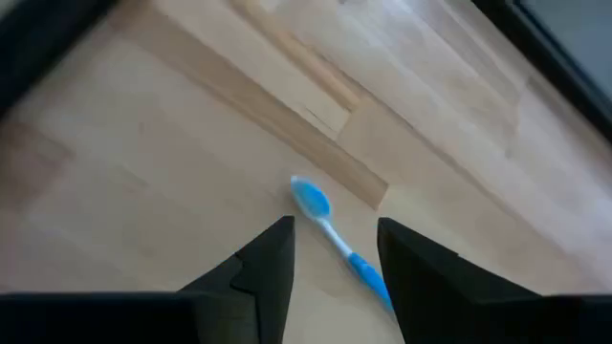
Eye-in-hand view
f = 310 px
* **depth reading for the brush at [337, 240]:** 208 millimeters
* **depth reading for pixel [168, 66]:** 180 millimeters
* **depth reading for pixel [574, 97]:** 298 millimeters
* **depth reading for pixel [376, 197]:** 220 millimeters
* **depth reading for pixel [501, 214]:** 261 millimeters
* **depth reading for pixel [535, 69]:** 289 millimeters
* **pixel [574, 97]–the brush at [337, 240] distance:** 282 millimeters
